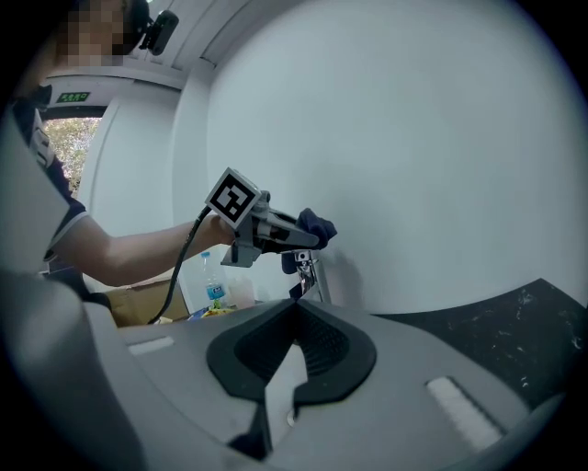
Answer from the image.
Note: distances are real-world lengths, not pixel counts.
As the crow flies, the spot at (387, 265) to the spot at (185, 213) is 75.5 cm.
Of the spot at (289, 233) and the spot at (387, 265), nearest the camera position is the spot at (289, 233).
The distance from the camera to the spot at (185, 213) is 52.6 cm.
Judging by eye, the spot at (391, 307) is 24.2 cm from the camera.
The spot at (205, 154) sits 64.4 cm from the camera.
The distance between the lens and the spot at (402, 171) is 21.7 cm.
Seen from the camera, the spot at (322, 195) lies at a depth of 32.2 cm.
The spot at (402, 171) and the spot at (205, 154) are 90.0 cm apart.
